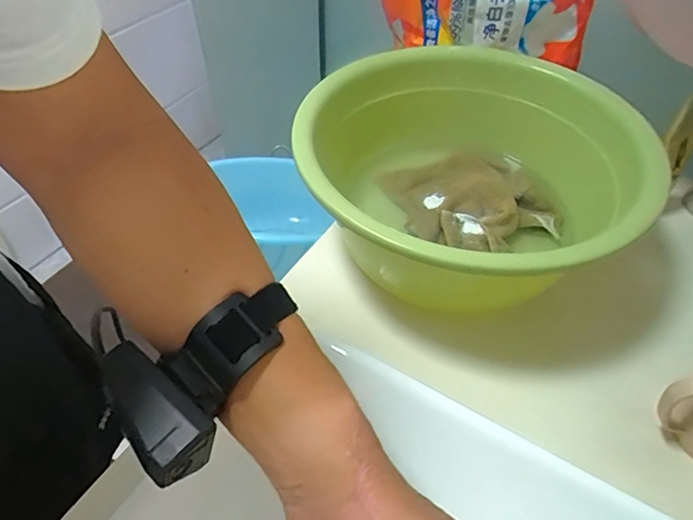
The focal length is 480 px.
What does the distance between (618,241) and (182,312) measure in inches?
11.78

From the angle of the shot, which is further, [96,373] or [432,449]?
[96,373]

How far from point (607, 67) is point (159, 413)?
2.106 ft

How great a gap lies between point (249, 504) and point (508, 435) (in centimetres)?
21.9

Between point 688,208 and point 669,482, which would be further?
point 688,208

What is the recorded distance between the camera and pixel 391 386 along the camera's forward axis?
1.259ft

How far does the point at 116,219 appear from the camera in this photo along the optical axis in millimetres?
246

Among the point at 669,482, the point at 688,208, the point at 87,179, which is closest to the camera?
the point at 87,179

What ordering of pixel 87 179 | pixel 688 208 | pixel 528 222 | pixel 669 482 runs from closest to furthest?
pixel 87 179 < pixel 669 482 < pixel 528 222 < pixel 688 208

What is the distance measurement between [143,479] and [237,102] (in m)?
0.79

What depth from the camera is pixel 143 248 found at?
0.25 meters

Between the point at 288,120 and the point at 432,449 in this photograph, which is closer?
the point at 432,449

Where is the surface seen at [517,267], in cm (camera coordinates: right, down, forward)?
(12.3, 0.5, 34.4)

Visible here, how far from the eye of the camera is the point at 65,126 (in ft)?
0.77

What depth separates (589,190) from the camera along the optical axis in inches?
23.13

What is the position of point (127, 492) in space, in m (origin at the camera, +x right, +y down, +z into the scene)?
(-0.182, 0.192, 0.398)

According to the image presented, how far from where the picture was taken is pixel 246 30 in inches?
35.75

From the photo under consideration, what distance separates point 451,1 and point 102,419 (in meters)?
0.67

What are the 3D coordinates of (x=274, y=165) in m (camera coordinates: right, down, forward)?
(-0.151, -0.198, 1.010)

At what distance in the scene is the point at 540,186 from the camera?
0.56 meters

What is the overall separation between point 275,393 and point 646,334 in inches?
17.32

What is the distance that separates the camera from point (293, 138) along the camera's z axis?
449mm

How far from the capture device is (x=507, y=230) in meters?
0.53
